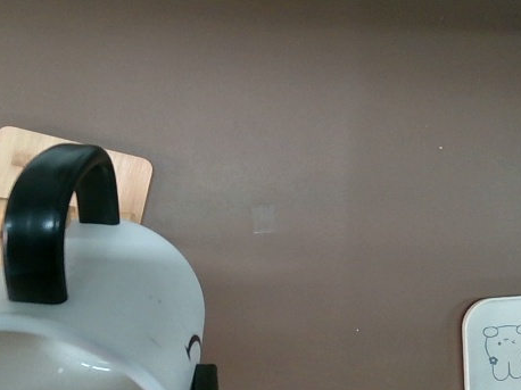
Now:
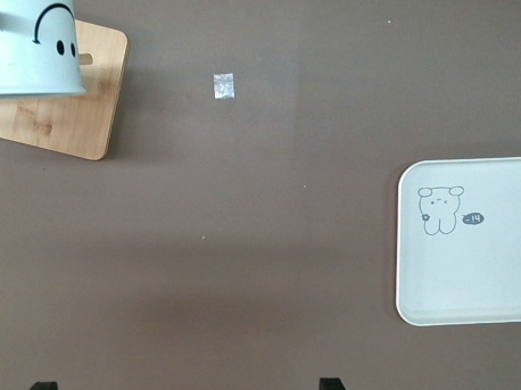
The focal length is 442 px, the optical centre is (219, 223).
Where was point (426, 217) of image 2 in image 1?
[493, 360]
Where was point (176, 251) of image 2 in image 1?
out of view
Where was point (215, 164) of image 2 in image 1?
[254, 308]
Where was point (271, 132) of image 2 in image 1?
[318, 270]
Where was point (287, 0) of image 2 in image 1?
[331, 125]
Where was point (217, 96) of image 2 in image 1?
[257, 230]
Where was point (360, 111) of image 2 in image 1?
[415, 244]
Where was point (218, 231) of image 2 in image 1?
[259, 388]
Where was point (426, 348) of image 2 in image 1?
out of view
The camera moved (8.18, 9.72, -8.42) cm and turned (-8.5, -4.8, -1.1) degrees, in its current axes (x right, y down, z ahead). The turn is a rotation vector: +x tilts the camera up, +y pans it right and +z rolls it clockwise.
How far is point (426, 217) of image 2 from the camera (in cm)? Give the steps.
Same point in image 1: (493, 360)
Lens distortion: small
With the camera's turn undone = (493, 360) rotated by (8.5, 4.8, 1.1) degrees = (534, 302)
Disparity in x = 534 - 426 = 108 px
Pixels from centre = 534 - 219 = 315 px
Depth = (focal length * move right - pixels from centre * move ahead) / disparity = (442 * 8.18 - 315 * (-8.42)) / 108 = (3615.56 - (-2652.3)) / 108 = 6267.86 / 108 = 58.0 cm
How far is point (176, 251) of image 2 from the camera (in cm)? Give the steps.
Same point in image 1: out of view, so can't triangulate
Depth by eye ≈ 57.8 cm
